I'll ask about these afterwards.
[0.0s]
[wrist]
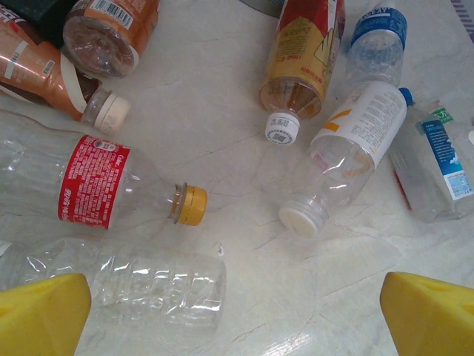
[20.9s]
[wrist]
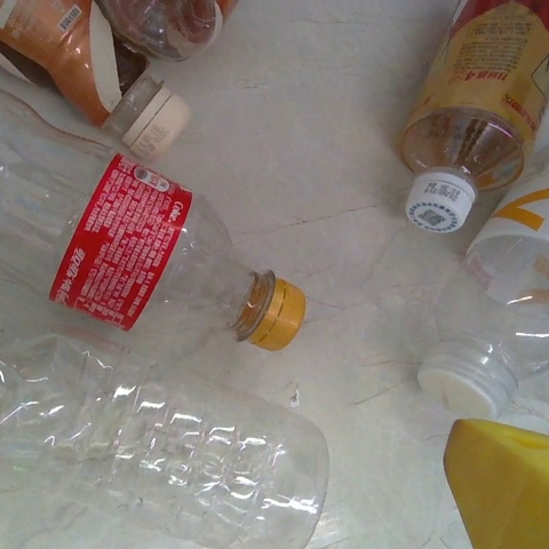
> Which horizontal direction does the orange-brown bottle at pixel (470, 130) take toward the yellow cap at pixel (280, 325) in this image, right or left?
left
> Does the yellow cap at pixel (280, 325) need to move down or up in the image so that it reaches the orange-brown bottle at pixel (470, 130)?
up
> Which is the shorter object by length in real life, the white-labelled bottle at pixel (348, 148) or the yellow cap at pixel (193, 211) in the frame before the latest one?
the yellow cap
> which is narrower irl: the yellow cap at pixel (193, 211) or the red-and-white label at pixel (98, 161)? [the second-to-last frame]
the yellow cap
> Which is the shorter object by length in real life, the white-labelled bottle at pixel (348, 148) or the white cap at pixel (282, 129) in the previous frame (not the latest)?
the white cap
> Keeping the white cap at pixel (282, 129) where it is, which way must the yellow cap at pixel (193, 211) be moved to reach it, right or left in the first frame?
right
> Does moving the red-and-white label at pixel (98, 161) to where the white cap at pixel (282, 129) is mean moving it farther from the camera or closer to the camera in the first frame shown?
farther
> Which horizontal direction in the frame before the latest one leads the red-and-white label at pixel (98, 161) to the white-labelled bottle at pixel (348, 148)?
right
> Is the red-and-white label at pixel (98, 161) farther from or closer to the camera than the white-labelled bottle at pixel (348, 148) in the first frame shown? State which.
closer
